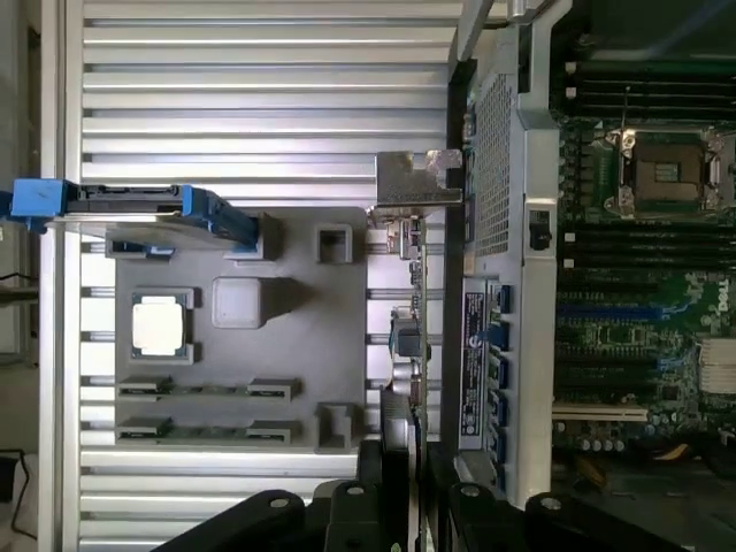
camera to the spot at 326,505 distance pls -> 9.3 centimeters
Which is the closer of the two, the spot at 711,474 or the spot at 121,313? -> The spot at 711,474
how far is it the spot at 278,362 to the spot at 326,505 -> 29.9 centimeters
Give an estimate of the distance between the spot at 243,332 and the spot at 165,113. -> 20.6 centimeters
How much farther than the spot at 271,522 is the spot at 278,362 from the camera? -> 30.0 centimeters
